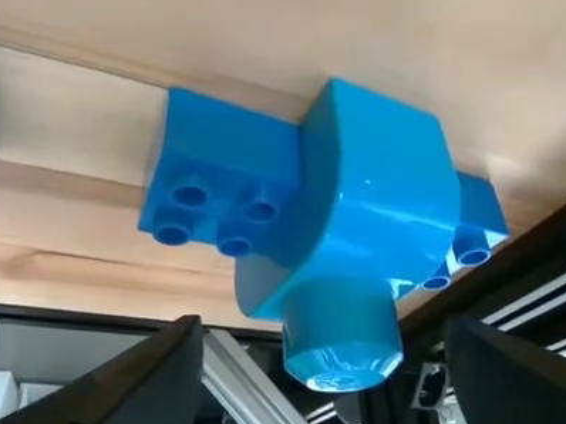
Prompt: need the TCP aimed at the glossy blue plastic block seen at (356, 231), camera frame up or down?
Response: up

